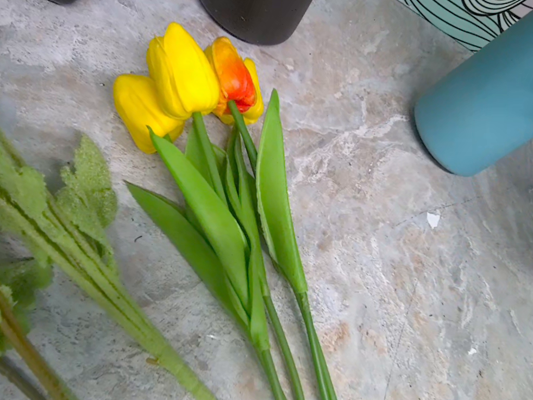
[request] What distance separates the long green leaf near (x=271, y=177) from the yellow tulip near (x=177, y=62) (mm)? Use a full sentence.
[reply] As the crow flies, the long green leaf near (x=271, y=177) to the yellow tulip near (x=177, y=62) is 82 millimeters.
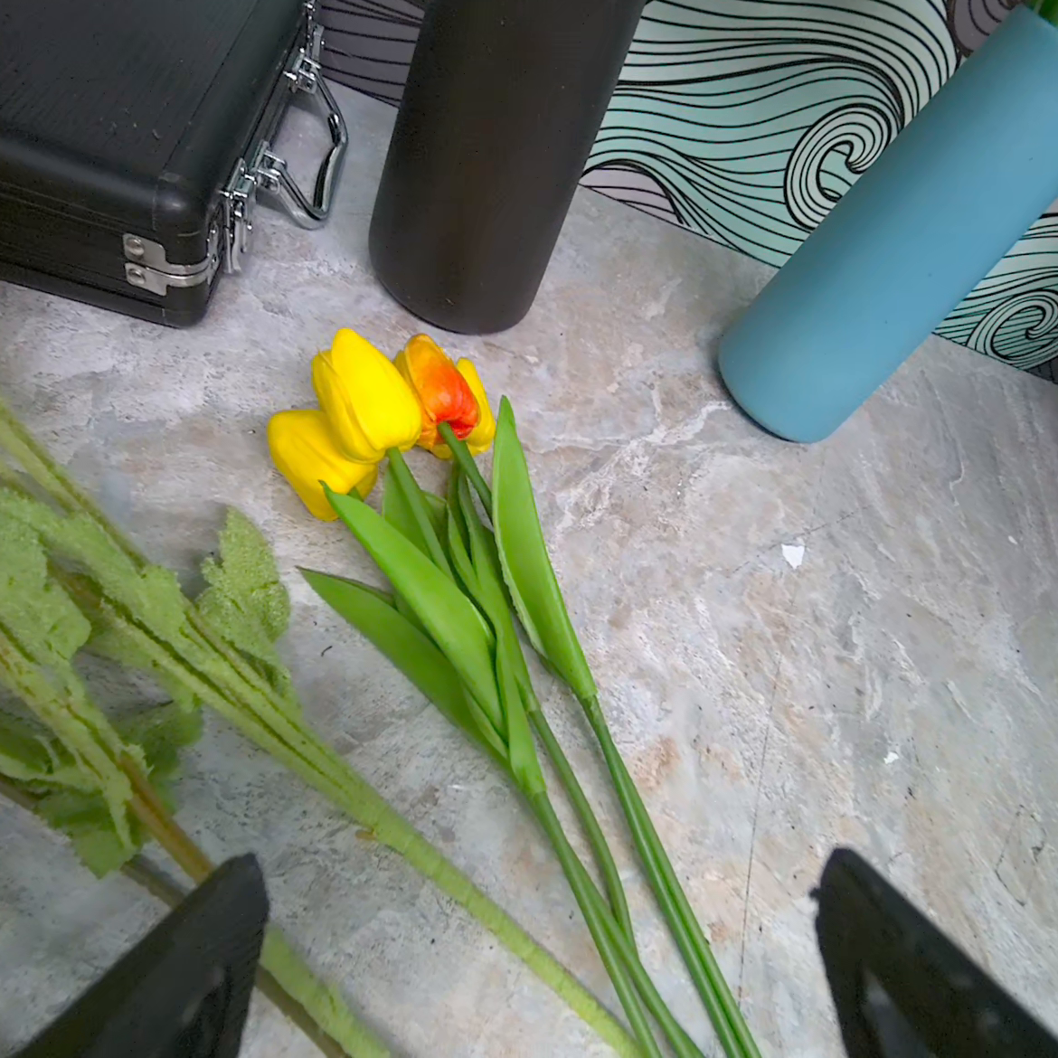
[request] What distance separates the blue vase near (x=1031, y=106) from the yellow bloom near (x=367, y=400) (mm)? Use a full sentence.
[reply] As the crow flies, the blue vase near (x=1031, y=106) to the yellow bloom near (x=367, y=400) is 321 millimeters.
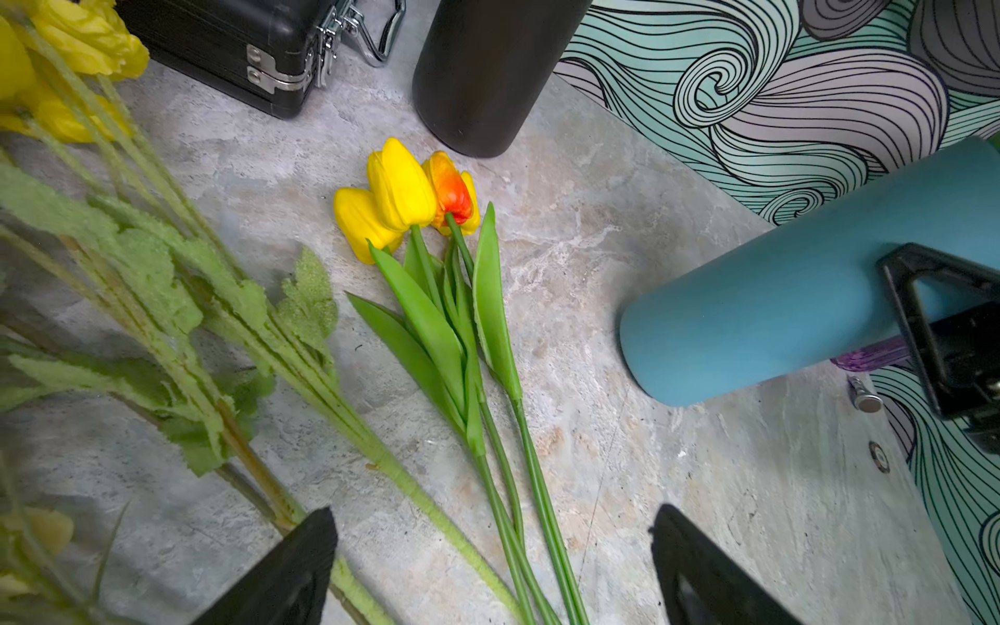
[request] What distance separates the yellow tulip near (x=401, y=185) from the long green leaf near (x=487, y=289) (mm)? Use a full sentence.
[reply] As the crow flies, the yellow tulip near (x=401, y=185) to the long green leaf near (x=487, y=289) is 78 millimeters.
